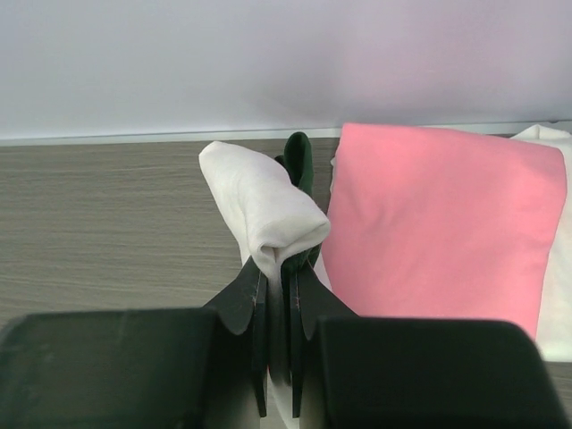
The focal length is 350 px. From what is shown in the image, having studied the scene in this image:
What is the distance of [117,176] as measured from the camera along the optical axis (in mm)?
506

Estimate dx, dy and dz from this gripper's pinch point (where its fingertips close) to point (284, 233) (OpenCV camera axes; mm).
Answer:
(2, -12, -36)

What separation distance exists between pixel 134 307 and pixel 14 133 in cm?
35.6

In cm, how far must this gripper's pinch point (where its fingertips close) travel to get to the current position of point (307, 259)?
2.5

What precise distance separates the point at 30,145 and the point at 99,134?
0.134m

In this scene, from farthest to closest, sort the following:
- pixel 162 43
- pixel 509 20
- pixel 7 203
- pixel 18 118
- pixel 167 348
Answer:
1. pixel 7 203
2. pixel 18 118
3. pixel 162 43
4. pixel 509 20
5. pixel 167 348

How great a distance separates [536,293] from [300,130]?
1.025ft

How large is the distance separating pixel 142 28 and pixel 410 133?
26.8 centimetres

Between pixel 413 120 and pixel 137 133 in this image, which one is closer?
pixel 413 120

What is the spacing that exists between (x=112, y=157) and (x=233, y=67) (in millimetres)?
282

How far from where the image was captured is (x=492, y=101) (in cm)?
35.8

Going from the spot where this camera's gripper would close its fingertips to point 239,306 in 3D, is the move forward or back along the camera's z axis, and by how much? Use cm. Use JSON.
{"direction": "back", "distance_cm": 6.6}

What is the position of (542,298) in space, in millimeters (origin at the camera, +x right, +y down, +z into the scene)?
(235, 78, 319)

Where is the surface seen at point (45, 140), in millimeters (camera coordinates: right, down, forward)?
(-388, -117, 554)

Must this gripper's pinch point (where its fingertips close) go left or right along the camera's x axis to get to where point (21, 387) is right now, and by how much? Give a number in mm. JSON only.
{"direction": "left", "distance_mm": 20}

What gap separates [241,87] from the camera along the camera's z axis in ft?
1.209

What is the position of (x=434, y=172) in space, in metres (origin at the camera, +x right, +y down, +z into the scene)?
(0.147, -0.041, 0.348)

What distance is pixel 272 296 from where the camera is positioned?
105mm

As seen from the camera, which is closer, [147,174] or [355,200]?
[355,200]

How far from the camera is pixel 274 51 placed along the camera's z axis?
1.003 feet

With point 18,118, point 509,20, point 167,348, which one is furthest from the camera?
point 18,118

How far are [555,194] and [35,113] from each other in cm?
62.8

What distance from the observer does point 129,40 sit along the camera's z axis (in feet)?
0.998

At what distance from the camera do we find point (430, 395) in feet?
0.098

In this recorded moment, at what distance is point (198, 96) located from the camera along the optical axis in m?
0.395

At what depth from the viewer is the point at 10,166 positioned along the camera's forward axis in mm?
561

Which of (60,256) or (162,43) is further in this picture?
(60,256)
